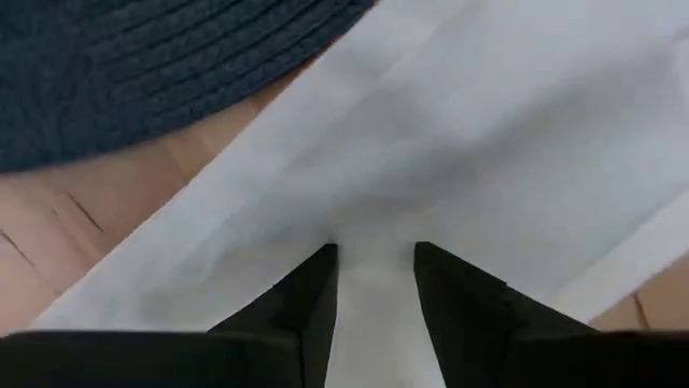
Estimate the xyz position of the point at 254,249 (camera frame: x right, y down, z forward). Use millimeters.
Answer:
(-28, 16, 107)

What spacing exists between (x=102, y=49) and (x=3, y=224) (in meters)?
0.056

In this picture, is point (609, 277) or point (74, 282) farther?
point (609, 277)

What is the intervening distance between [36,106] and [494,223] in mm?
133

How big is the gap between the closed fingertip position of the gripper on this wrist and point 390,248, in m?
0.006

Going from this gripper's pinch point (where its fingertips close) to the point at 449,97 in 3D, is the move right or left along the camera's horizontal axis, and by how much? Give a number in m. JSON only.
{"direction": "right", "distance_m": 0.019}

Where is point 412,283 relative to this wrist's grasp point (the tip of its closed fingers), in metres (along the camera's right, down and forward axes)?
(0.012, 0.010, 0.008)

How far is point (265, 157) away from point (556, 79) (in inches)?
3.43

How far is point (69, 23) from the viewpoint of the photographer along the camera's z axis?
0.080 metres

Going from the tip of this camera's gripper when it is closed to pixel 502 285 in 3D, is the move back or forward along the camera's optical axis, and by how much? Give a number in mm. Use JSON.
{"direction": "back", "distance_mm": 35}

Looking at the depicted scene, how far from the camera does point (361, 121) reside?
0.099 metres

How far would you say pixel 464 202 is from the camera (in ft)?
0.366

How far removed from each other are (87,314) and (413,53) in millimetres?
123

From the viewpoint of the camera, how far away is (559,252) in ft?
0.403

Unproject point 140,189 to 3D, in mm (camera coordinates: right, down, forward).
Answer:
(-57, -2, 95)

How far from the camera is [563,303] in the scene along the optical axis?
131mm

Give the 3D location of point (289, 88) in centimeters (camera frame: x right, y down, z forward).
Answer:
(-1.6, -2.9, 9.3)

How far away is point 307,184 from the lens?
0.335 feet

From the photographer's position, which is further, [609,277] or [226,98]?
[609,277]

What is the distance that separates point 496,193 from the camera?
0.112 meters

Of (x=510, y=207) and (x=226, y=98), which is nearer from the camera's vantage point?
(x=226, y=98)

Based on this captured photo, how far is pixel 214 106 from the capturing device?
0.091m

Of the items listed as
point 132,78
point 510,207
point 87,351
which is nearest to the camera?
point 87,351

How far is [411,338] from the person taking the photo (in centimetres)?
12.5

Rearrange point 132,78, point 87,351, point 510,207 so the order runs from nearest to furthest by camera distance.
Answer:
point 87,351 < point 132,78 < point 510,207

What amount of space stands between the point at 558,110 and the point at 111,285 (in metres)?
0.145

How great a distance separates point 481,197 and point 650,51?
6.5 cm
